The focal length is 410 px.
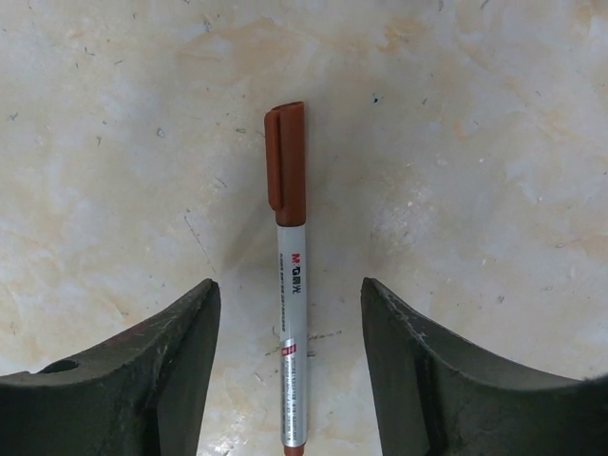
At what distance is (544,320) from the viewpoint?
16.3 centimetres

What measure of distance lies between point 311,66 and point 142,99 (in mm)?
60

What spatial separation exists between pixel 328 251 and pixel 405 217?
0.031 metres

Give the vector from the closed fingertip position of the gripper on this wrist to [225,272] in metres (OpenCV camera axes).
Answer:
(-0.026, -0.004, 0.010)

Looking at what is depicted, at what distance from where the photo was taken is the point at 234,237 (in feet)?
0.510

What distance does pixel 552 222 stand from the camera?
15.3 centimetres

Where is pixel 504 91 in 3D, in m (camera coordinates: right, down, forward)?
(0.069, -0.047, 0.141)

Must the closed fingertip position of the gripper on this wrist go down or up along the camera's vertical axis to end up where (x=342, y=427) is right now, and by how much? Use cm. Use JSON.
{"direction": "down", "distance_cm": 6.5}

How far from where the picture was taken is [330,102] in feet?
0.468

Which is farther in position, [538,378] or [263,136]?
[263,136]

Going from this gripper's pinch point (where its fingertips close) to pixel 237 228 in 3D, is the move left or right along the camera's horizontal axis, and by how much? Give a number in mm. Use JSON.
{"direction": "left", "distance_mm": 20}

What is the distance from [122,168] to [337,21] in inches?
3.61

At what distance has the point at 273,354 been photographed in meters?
0.168

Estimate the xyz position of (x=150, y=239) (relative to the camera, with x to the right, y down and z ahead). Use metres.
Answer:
(-0.058, 0.005, 0.156)

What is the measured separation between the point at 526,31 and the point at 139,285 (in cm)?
16.6

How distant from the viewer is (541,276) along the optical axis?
0.518 ft

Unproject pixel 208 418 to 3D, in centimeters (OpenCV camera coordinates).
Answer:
(-4.1, 8.2, 17.6)

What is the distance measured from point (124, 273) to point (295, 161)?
0.080m

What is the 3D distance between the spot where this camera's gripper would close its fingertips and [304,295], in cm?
0.8

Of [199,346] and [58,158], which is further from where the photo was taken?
[58,158]

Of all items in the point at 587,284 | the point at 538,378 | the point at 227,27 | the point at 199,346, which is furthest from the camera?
the point at 587,284

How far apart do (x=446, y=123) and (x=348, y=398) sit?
11.7 cm

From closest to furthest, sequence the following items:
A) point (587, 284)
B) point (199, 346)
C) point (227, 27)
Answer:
point (199, 346), point (227, 27), point (587, 284)

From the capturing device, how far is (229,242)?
156 mm

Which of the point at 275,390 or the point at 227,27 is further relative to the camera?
the point at 275,390

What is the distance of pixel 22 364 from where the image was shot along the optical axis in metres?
0.170

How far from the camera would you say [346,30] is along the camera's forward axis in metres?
0.137
